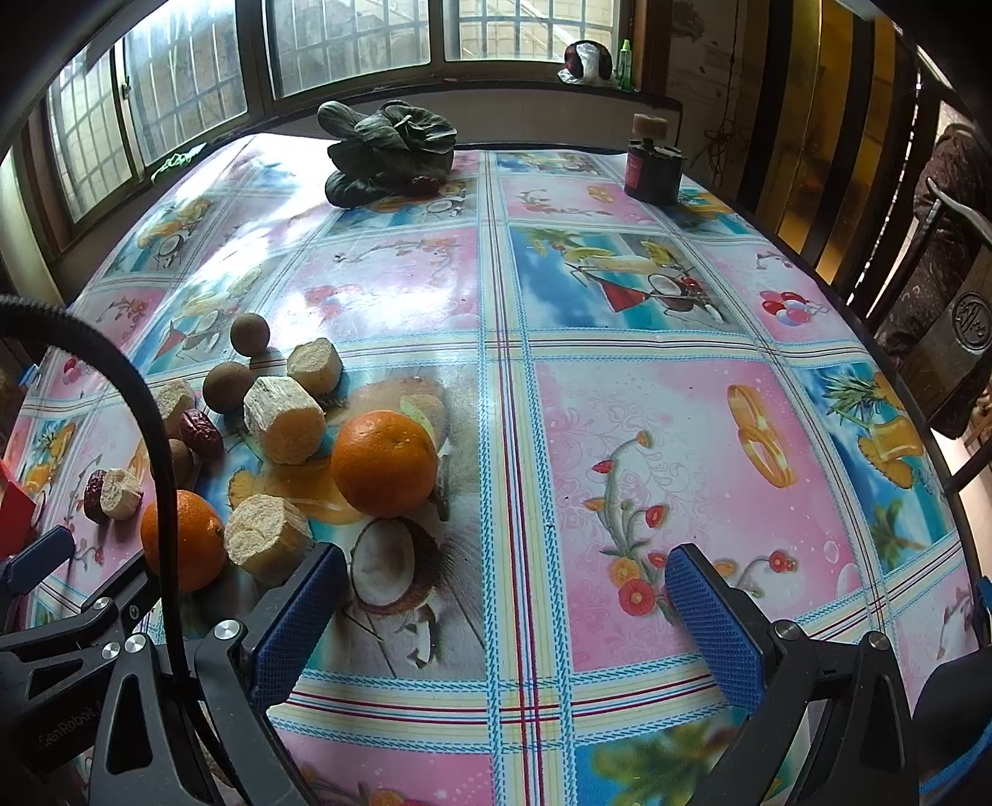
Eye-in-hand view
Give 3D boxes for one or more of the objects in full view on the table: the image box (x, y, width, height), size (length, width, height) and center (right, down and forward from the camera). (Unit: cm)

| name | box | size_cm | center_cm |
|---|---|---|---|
| orange fruit | [330, 410, 108, 108] | [3.0, 2.9, 2.6] | [-3.4, 2.2, 11.5] |
| beige cut root chunk | [244, 376, 82, 89] | [3.0, 2.5, 2.5] | [-8.0, 0.7, 13.0] |

